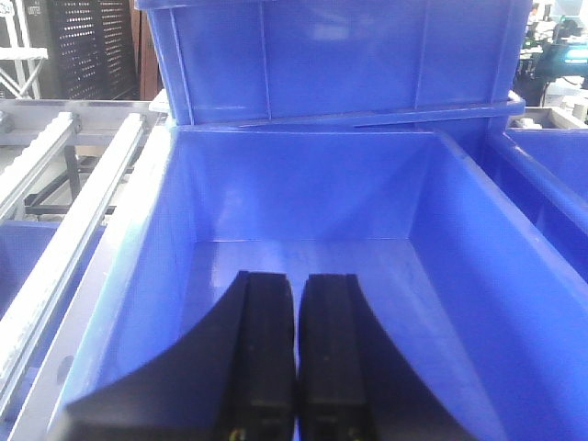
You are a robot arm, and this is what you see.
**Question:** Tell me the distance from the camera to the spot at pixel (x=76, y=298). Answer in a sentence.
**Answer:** The spot at pixel (x=76, y=298) sits about 0.396 m away.

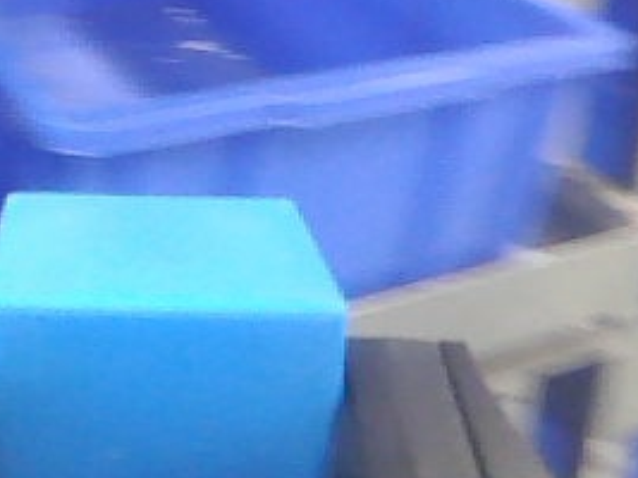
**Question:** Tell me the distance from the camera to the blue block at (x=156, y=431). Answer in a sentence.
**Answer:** The blue block at (x=156, y=431) sits about 0.109 m away.

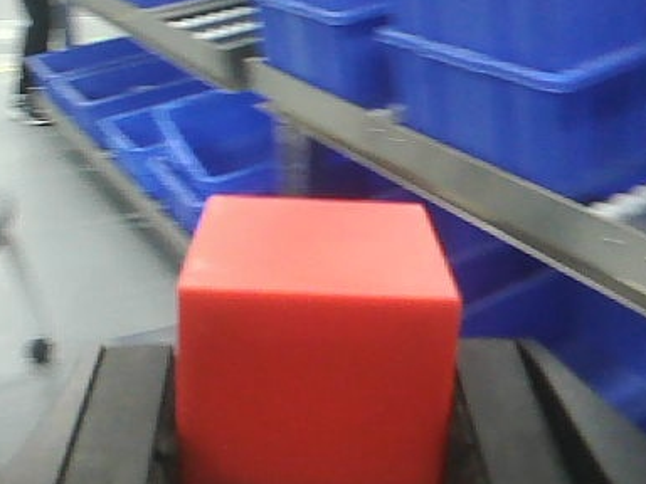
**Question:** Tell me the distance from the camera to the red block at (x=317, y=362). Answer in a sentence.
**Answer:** The red block at (x=317, y=362) sits about 0.102 m away.

